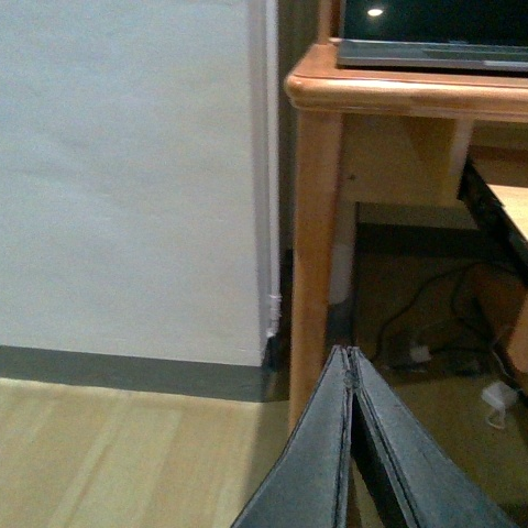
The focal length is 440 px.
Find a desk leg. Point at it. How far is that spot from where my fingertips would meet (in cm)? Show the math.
Where the fingertips would meet: at (342, 362), depth ≈ 10.2 cm
Desk leg: at (318, 127), depth ≈ 37.2 cm
Forward = object depth − fingertip depth = 37.2 − 10.2 = 27.0 cm
Right of the fingertips ≈ 0.3 cm
Down from the fingertips ≈ -14.3 cm
Straight-line distance = √(forward² + right² + down²) = √(27.0² + 0.3² + (-14.3)²) = 30.6 cm
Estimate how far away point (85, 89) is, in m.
0.654
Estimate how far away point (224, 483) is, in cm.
85.1
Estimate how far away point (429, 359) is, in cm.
114.9
